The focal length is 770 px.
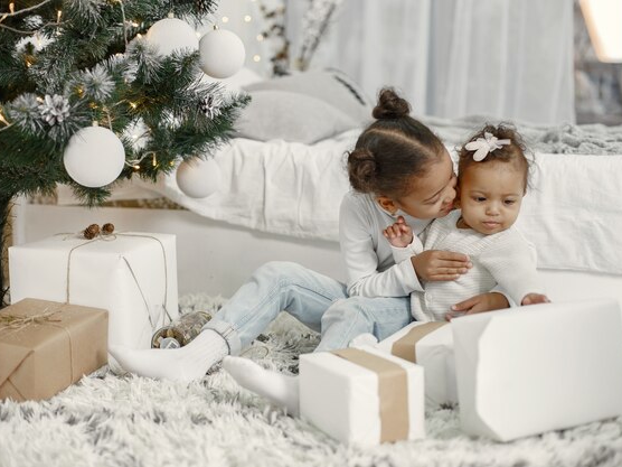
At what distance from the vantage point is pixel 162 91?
1476 mm

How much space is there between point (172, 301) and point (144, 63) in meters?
0.51

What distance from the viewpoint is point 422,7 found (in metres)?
3.49

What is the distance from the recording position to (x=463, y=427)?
42.8 inches

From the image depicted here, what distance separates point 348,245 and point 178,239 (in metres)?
0.63

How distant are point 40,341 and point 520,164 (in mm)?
878

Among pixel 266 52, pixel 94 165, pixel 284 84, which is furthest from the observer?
pixel 266 52

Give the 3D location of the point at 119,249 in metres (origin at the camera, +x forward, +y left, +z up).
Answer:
(1.46, 0.36, -0.03)

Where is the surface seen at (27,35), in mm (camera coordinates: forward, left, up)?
(1456, 533, 372)

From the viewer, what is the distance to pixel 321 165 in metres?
1.87

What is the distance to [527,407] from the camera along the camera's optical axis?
1050mm

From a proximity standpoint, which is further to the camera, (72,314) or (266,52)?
(266,52)

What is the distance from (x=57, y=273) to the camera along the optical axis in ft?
4.78

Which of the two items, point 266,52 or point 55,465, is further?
point 266,52

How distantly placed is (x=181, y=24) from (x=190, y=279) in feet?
2.52

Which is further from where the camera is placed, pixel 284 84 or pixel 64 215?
pixel 284 84

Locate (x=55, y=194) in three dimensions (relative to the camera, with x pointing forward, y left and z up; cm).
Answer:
(201, 66, 10)

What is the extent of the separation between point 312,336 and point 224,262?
42 centimetres

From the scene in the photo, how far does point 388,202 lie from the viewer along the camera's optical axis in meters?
1.45

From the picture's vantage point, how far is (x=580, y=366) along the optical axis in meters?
1.08

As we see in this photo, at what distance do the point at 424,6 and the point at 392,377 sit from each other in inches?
109

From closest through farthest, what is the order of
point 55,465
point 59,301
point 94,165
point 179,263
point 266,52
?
point 55,465 → point 94,165 → point 59,301 → point 179,263 → point 266,52

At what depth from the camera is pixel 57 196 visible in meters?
2.02
